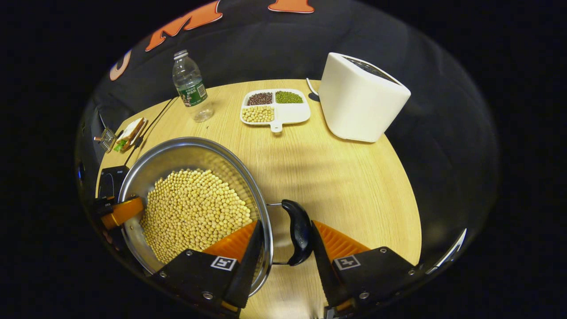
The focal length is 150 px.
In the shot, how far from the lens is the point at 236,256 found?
0.272 feet

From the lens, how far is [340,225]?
0.194 meters

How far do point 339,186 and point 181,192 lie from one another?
0.257 m

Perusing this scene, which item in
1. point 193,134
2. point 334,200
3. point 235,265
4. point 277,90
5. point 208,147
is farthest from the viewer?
point 277,90

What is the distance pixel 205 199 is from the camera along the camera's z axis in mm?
190

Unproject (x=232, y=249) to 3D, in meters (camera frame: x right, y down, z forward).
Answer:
(-0.036, 0.065, 0.091)

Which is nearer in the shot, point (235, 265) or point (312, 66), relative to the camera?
point (235, 265)

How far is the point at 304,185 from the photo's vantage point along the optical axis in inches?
8.94

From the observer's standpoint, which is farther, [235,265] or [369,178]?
[369,178]

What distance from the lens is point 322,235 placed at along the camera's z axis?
0.112 metres

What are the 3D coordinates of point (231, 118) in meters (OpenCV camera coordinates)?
(-0.113, -0.143, 0.303)

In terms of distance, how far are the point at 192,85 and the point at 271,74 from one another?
371 millimetres

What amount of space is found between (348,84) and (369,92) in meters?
0.035

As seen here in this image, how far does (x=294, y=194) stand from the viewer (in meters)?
0.219

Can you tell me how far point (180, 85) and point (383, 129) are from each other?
0.426 metres

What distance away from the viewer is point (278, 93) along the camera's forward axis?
34.2 cm

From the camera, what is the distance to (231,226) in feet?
0.562

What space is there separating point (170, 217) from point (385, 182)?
1.264 feet

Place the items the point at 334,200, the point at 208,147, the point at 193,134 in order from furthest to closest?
the point at 193,134 > the point at 334,200 > the point at 208,147

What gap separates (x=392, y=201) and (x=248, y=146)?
30.0cm

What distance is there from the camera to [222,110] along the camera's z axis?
32.1 centimetres

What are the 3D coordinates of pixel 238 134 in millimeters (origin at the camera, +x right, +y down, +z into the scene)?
(-85, -90, 279)

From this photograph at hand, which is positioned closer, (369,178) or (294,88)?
(369,178)
